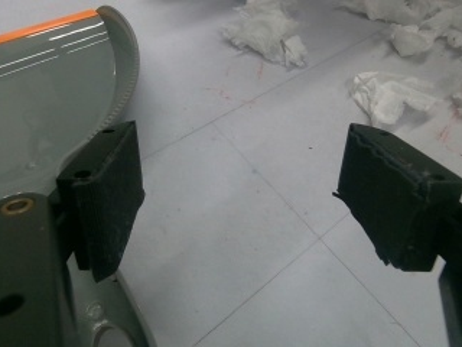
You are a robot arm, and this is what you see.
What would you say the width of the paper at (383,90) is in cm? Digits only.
5.3
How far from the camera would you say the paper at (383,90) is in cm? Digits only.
21.8
